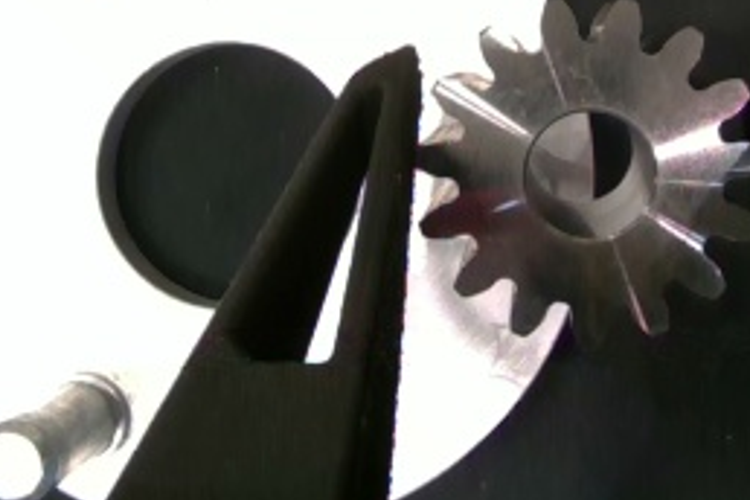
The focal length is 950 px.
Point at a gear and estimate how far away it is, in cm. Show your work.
Pixel: (591, 234)
Endpoints: (593, 30), (593, 338)
Span in the image = 338 - 30 = 308 px
Actual span ≈ 4.2 cm
Depth = focal length · actual span / span in the image = 950 · 4.2 / 308 = 13.0 cm
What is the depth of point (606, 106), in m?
0.12
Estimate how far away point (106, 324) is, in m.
0.18
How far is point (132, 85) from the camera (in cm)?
17.9
